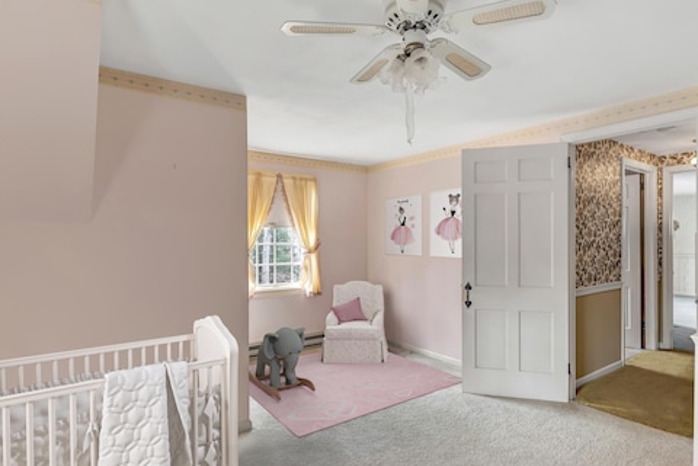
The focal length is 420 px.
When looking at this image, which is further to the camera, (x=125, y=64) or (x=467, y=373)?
(x=467, y=373)

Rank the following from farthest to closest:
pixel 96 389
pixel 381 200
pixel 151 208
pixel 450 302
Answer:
1. pixel 381 200
2. pixel 450 302
3. pixel 151 208
4. pixel 96 389

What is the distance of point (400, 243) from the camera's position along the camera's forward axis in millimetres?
5042

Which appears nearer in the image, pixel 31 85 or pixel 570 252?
pixel 31 85

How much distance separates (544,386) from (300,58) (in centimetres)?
294

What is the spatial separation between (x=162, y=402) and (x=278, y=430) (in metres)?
1.36

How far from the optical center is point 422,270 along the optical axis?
475 centimetres

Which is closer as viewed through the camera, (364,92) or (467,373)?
(364,92)

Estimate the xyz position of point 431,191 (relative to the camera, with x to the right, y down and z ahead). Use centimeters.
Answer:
(93, -46, 465)

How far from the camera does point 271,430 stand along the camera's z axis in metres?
2.89

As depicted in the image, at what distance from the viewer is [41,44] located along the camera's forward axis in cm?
181

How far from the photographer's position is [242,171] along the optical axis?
306 cm

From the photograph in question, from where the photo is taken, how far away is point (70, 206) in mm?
2401

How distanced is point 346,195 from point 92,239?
10.8 ft

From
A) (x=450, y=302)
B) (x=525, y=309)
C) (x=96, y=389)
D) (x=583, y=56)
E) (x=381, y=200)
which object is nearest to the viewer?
(x=96, y=389)

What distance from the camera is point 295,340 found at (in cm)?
360

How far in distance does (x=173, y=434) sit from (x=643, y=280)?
4.92 m

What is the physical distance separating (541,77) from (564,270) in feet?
4.78

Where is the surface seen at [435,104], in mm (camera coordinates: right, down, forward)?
(638, -927, 3057)

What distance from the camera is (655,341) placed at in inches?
172

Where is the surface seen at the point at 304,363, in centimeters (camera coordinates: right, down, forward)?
(-46, 140, 447)

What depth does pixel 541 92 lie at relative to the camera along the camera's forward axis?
275 centimetres

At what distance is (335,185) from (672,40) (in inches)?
150
